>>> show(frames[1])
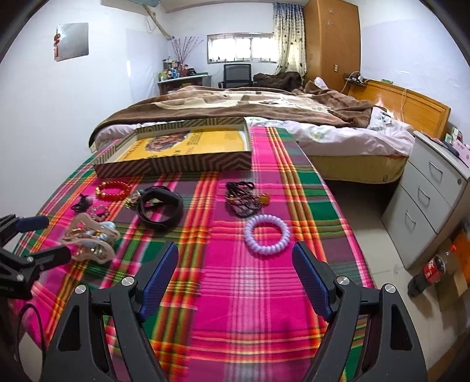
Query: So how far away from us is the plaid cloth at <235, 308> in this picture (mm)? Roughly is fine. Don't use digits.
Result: One hundred thirty millimetres.
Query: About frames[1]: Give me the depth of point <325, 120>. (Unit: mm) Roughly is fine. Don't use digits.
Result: Eight hundred two millimetres.
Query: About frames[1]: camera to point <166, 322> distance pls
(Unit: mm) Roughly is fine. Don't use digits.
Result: One hundred seventeen millimetres.
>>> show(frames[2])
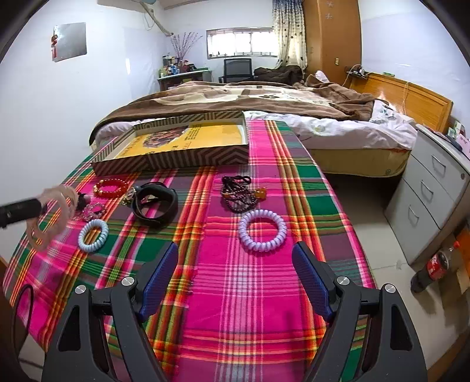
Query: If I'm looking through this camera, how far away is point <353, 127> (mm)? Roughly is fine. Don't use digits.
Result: Six hundred thirty-six millimetres.
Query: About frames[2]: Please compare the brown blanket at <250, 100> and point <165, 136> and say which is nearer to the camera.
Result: Point <165, 136>.
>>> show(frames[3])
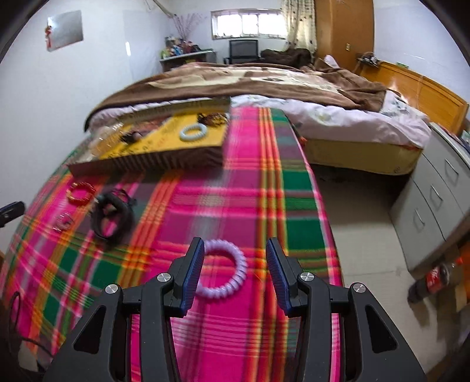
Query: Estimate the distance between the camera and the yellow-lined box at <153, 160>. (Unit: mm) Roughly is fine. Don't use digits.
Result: Two hundred thirty-three millimetres.
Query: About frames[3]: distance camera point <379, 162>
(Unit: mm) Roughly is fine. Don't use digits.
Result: Six hundred millimetres.
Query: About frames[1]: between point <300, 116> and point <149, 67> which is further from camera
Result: Point <149, 67>.
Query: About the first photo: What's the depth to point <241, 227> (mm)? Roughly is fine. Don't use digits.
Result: Two hundred four millimetres.
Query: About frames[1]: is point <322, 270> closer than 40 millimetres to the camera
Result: No.
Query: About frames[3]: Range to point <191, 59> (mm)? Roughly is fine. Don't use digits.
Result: Two thousand twenty-three millimetres.
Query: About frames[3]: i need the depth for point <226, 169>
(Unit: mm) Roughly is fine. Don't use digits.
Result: Two hundred thirty-seven millimetres.
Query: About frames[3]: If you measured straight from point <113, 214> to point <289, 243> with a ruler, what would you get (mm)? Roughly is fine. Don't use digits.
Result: Two hundred seven millimetres.
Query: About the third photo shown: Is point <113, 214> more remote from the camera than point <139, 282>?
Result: Yes.
